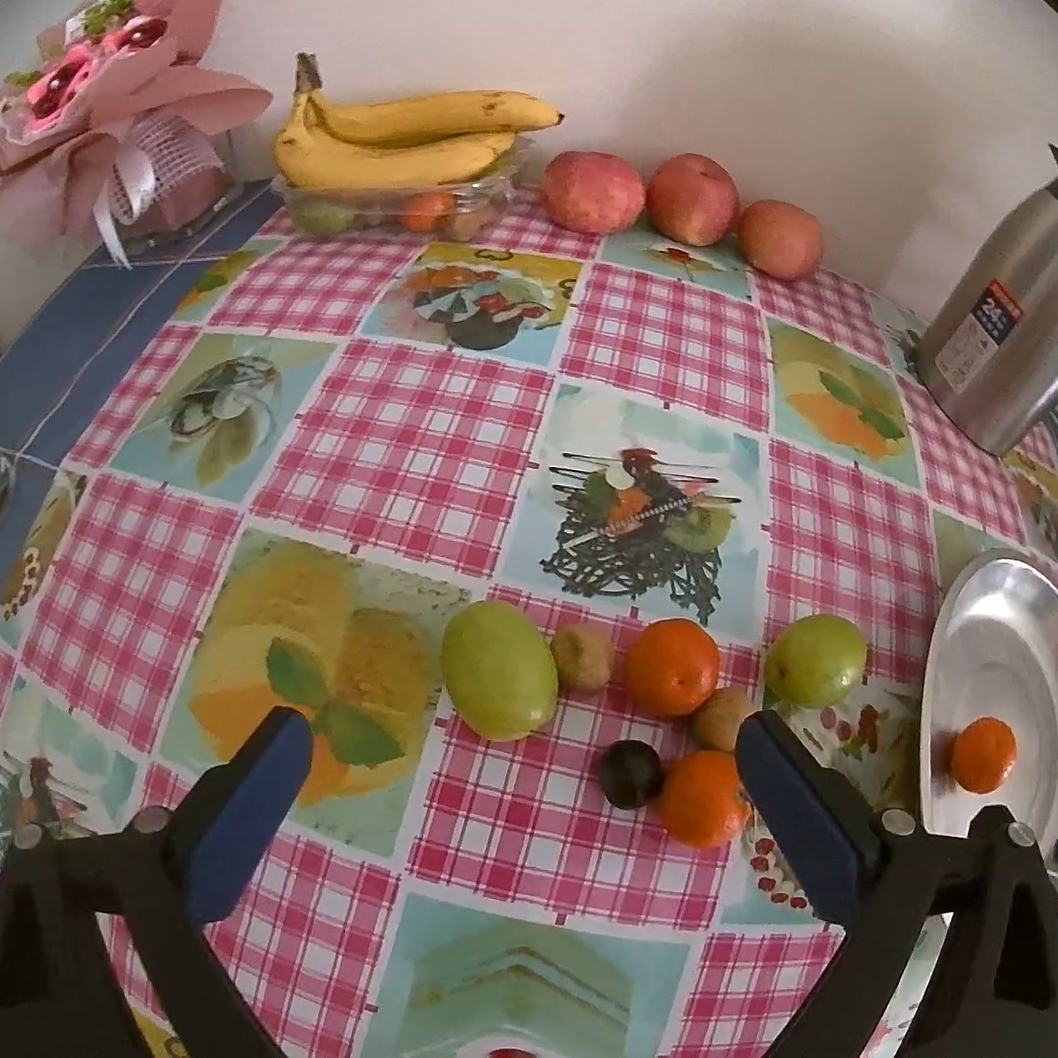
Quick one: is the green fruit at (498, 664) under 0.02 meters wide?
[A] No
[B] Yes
A

